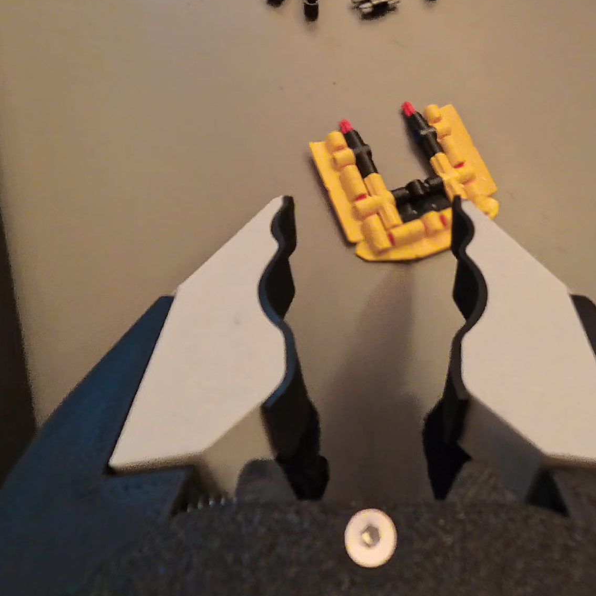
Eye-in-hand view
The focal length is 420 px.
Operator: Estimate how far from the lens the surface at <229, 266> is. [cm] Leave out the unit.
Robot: 10.5
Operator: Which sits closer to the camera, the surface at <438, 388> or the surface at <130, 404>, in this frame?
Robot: surface at <130, 404>
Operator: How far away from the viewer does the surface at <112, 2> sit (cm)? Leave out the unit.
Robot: 20.6
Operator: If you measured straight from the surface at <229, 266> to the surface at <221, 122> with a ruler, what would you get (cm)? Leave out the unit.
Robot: 11.0
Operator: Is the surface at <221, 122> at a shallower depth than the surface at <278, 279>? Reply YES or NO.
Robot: NO
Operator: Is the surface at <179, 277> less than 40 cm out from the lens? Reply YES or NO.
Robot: YES
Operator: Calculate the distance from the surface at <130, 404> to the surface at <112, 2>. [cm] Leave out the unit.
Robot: 21.2
